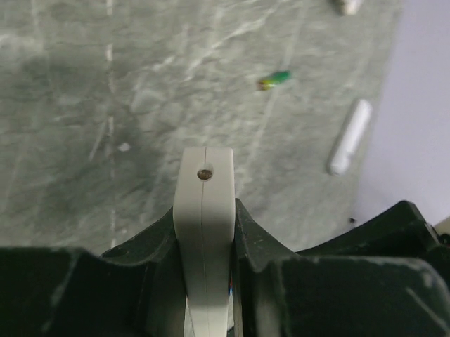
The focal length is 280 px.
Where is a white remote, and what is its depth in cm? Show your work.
Pixel: (204, 203)
Edges: (178, 241), (232, 241)
Size in the image = 232 − 178 = 54 px
Actual size ≈ 1.8 cm
Depth = focal length × actual size / size in the image = 280 × 1.8 / 54 = 9.3 cm
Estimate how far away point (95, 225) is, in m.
0.178
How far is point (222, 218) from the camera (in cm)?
8.7
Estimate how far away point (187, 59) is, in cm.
19.6
